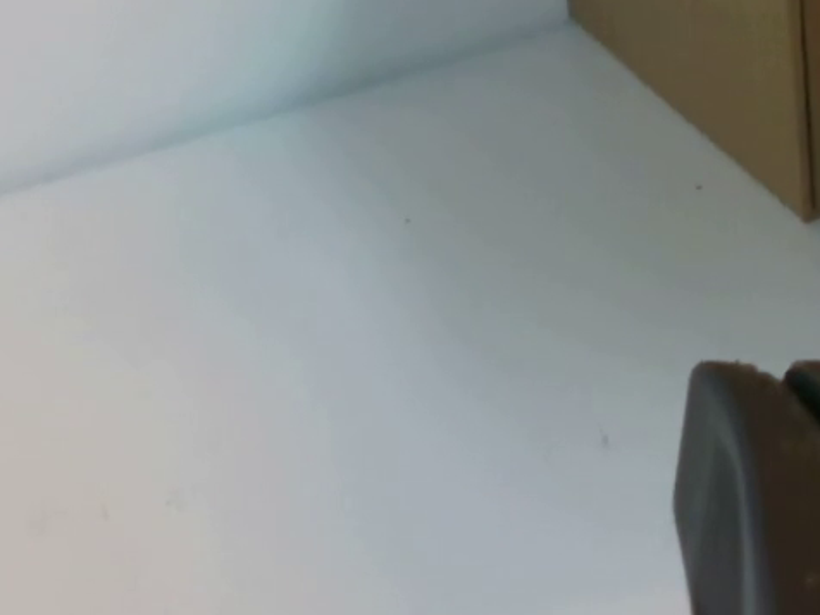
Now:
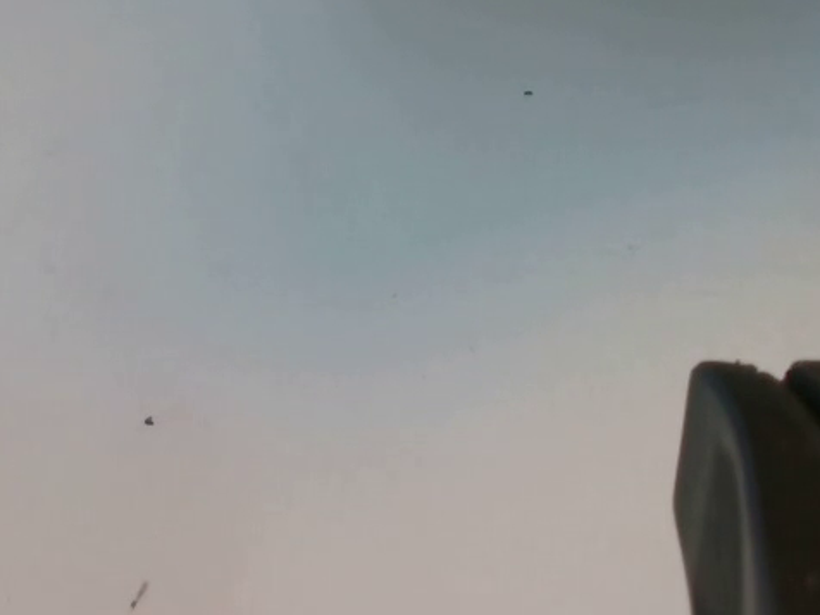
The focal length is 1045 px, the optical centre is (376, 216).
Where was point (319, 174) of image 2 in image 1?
[431, 530]
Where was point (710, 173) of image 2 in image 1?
hidden
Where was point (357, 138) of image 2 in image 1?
[464, 492]
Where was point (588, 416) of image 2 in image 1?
out of view
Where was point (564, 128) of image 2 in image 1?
[657, 484]
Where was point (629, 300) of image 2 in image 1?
out of view
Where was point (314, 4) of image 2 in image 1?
[415, 350]
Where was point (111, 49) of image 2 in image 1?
[233, 395]
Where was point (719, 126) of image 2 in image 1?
hidden
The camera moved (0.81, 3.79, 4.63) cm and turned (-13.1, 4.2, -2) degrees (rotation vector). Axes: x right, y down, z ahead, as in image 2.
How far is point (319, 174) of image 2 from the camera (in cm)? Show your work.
Same point in image 1: (431, 530)
Lens distortion: small
With the camera's turn undone = (431, 530) rotated by (13.1, -4.2, 2) degrees = (347, 282)
Disparity in y = 282 − 174 = 108 px
Pixels from centre = 282 − 216 = 66 px
Depth = (focal length × move down − pixels from centre × move ahead) ÷ disparity = (1045 × 3.79 − 66 × 4.63) ÷ 108 = (3960.55 − 305.58) ÷ 108 = 3654.97 ÷ 108 = 33.8 cm
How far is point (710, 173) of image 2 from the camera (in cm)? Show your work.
Same point in image 1: hidden, so can't triangulate
Depth ≈ 30.6 cm
